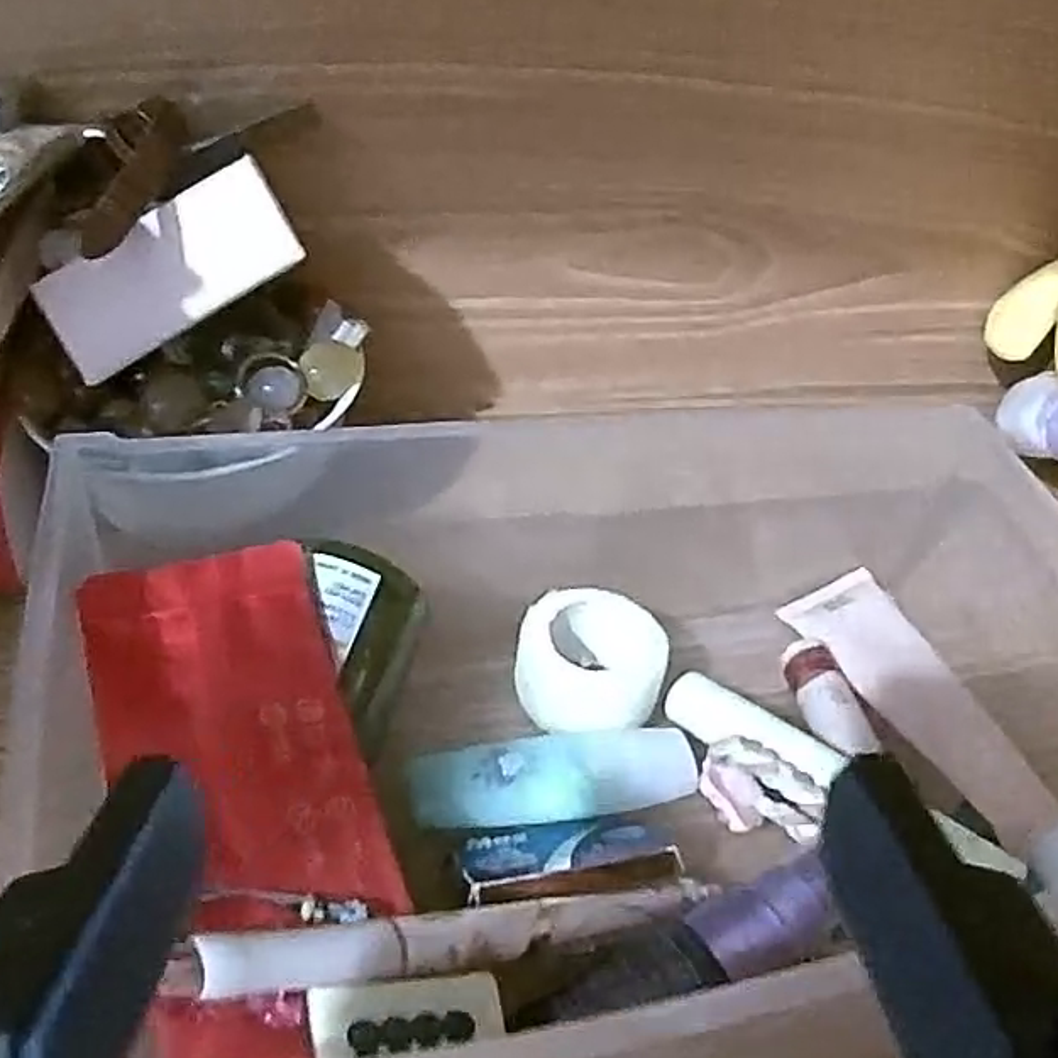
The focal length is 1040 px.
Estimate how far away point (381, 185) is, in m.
0.343
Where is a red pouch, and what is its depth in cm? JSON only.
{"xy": [210, 664], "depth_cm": 21.6}
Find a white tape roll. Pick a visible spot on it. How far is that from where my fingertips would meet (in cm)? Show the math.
Where the fingertips would meet: at (513, 773), depth ~ 13.1 cm
White tape roll: at (615, 694), depth ~ 26.1 cm
Ahead = object depth - fingertip depth = 26.1 - 13.1 = 13.0 cm
Right of the fingertips ~ 2.6 cm
Down from the fingertips ~ 1.4 cm
Total distance = sqrt(ahead**2 + right**2 + down**2) = sqrt(13.0**2 + 2.6**2 + 1.4**2) = 13.3 cm
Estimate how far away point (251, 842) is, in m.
0.193
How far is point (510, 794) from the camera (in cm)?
24.1
